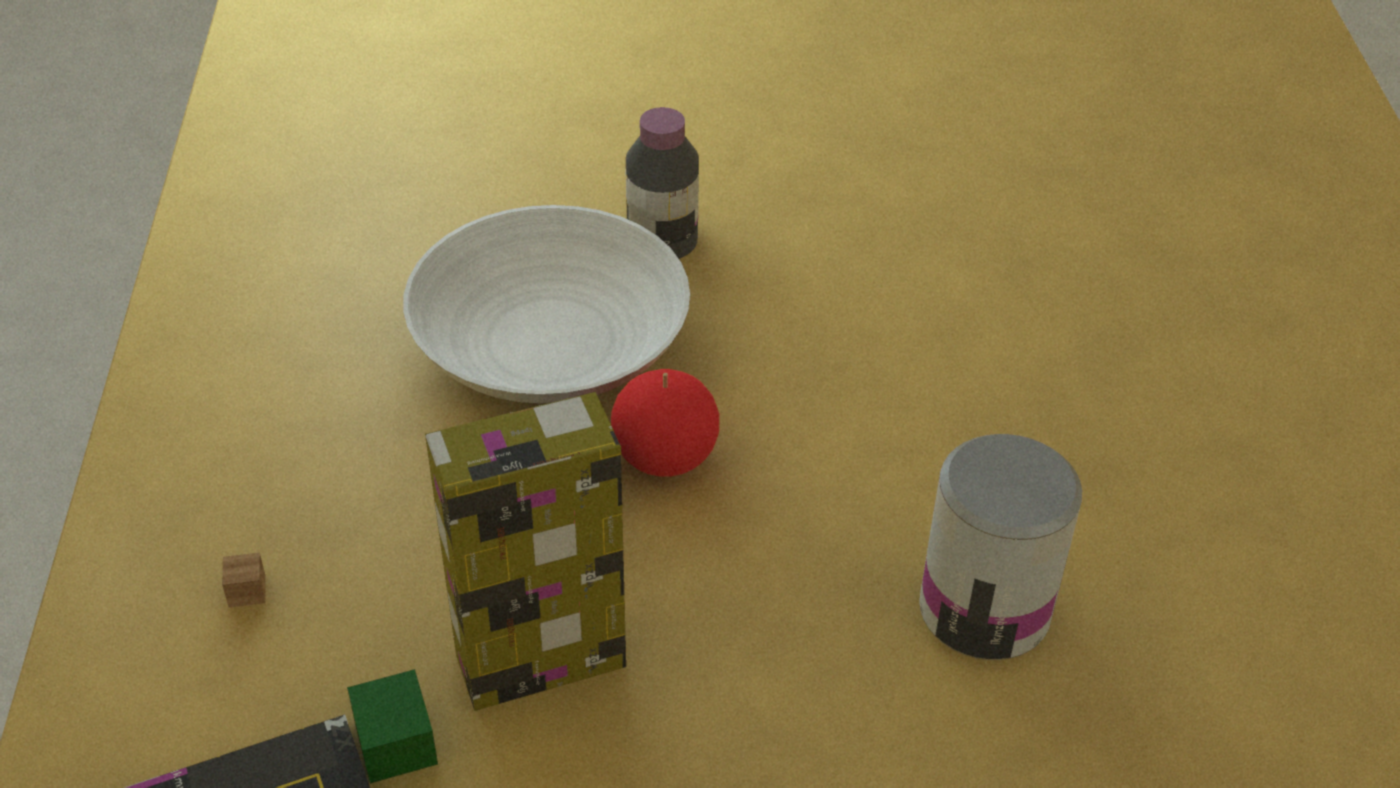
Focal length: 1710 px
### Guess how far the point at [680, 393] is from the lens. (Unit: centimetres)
Around 100.5 cm.

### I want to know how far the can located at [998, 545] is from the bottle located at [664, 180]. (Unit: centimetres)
Approximately 38.3 cm.

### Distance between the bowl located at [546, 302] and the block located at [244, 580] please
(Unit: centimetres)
Looks like 29.6 cm.

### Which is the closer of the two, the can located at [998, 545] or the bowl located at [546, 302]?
The can is closest.

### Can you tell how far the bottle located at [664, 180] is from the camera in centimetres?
About 113.4 cm from the camera.

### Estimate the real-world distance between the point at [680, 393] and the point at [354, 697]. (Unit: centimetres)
26.0 cm or so.

